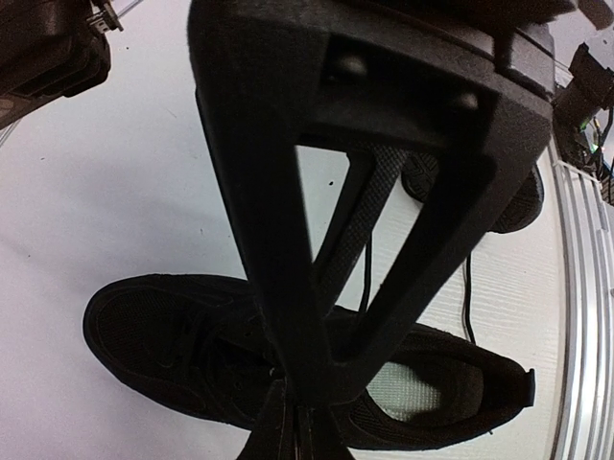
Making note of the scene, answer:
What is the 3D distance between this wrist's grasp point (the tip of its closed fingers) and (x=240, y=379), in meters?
0.064

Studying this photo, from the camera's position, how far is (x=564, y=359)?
0.764 ft

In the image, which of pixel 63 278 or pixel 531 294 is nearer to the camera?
pixel 63 278

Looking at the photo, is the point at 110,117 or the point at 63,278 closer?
the point at 63,278

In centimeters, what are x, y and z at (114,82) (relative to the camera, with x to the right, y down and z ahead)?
(-23.6, -18.1, 34.7)

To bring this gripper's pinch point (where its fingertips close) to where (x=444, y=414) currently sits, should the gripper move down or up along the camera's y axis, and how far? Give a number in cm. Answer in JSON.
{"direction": "down", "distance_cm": 6.6}

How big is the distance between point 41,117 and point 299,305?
0.451 m

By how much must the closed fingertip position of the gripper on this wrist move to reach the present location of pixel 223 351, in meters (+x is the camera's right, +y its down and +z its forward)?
(-0.039, 0.013, 0.060)

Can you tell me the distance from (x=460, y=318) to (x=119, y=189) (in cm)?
33.2

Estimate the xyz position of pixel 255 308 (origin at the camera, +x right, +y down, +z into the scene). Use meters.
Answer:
(-0.024, 0.047, 0.177)

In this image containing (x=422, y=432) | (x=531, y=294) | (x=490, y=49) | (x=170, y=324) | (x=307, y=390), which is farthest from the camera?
(x=531, y=294)

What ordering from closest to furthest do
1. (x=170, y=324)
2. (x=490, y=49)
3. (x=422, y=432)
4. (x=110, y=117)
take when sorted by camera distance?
(x=490, y=49)
(x=422, y=432)
(x=170, y=324)
(x=110, y=117)

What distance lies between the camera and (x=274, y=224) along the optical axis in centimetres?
5.3

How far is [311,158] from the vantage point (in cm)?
31.0

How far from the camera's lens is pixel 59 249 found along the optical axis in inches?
9.75

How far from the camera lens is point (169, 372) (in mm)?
156

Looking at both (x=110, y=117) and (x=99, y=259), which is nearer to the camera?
(x=99, y=259)

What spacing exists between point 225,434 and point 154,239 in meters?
0.168

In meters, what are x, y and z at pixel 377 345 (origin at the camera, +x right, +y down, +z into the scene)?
(0.019, 0.029, 0.073)

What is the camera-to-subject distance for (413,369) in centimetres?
17.9

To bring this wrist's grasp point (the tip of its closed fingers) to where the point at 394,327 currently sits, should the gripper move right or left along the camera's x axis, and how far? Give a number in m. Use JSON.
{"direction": "right", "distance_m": 0.022}

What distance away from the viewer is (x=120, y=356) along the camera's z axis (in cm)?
16.2

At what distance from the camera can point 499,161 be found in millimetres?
51

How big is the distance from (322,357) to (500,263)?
0.279m

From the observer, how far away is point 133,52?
0.378m

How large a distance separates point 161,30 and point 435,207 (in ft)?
1.666

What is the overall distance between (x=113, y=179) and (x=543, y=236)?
1.506 ft
